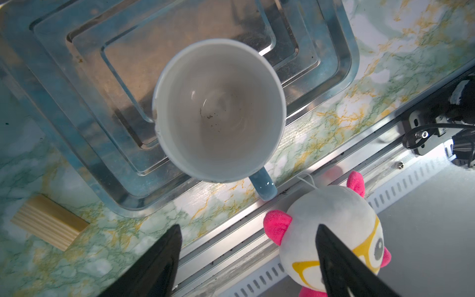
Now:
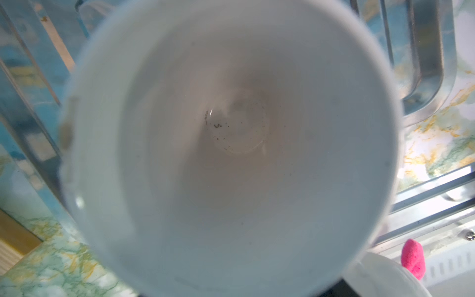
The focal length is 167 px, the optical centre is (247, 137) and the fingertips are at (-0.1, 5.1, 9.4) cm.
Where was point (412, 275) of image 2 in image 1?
[354, 192]
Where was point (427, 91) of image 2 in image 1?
[344, 68]
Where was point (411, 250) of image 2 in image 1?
[351, 176]
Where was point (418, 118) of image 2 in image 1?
[342, 87]
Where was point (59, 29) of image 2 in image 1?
[92, 66]
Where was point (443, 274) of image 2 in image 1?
[390, 199]
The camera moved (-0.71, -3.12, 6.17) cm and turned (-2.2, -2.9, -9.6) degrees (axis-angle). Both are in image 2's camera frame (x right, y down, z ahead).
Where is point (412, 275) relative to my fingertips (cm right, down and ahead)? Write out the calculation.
In image 1: (354, 192)
Lens distortion: small
With the camera's turn undone = (354, 192) rotated by (2.2, 2.9, 9.6) degrees = (354, 205)
Disparity in y = 205 - 275 = -70 px
Pixels from centre = 205 - 137 = 68 px
Depth = (focal length * move down - pixels from centre * move ahead) / disparity = (167 * (-3.12) - 68 * 6.17) / (-70) = (-521.04 - 419.56) / (-70) = -940.6 / (-70) = 13.4 cm
Right of the camera: about 13.2 cm
Down from the camera: about 10.5 cm
Offset = (right, down, depth) - fingertips = (13.2, 10.5, 13.4) - (-0.1, 5.1, 9.4) = (13.3, 5.4, 4.0) cm
Between the fingers? no
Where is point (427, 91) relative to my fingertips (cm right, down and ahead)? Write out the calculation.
In image 1: (344, 68)
Lens distortion: small
With the camera's turn undone = (344, 68) rotated by (2.2, 2.9, 9.6) degrees = (369, 77)
Disparity in x = 369 - 427 = -58 px
Pixels from centre = 369 - 247 = 122 px
Depth = (focal length * move right - pixels from centre * move ahead) / disparity = (167 * (-0.71) - 122 * 6.17) / (-58) = (-118.57 - 752.74) / (-58) = -871.31 / (-58) = 15.0 cm
Right of the camera: about 16.2 cm
Down from the camera: about -3.9 cm
Offset = (right, down, depth) - fingertips = (16.2, -3.9, 15.0) - (-0.1, 5.1, 9.4) = (16.3, -9.0, 5.6) cm
Between the fingers? no
